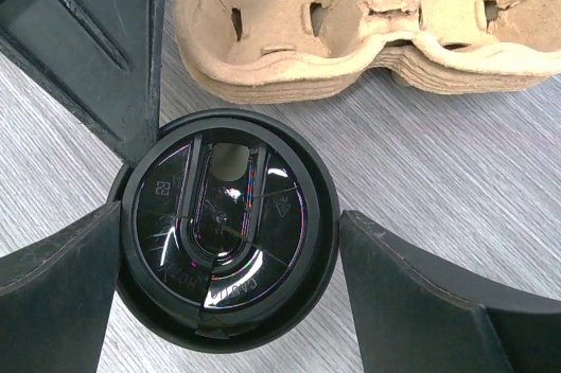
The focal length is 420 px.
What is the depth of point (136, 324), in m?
0.097
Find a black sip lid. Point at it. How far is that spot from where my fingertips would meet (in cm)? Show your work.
Where the fingertips would meet: at (230, 221), depth: about 14.9 cm
Black sip lid: at (230, 202), depth: about 14.3 cm
Forward = object depth - fingertip depth = 14.3 - 14.9 = -0.6 cm
Right of the fingertips: about 0.0 cm
Down from the fingertips: about -0.7 cm
Distance = sqrt(forward^2 + right^2 + down^2) = sqrt((-0.6)^2 + 0.0^2 + (-0.7)^2) = 0.9 cm
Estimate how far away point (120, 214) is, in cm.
13.6
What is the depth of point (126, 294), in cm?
8.9
